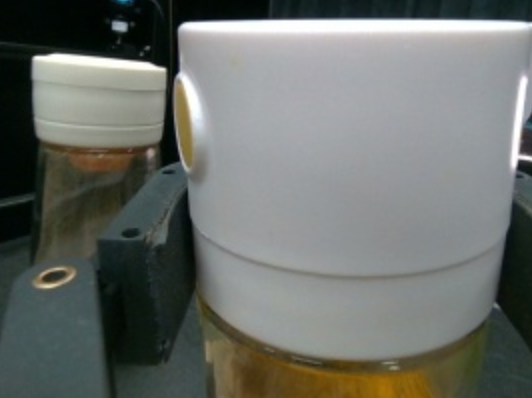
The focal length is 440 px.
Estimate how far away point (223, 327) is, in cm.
7.7
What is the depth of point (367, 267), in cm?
6.4
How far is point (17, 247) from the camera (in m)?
0.29
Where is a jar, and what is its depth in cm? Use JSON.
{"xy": [357, 199], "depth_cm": 6.1}
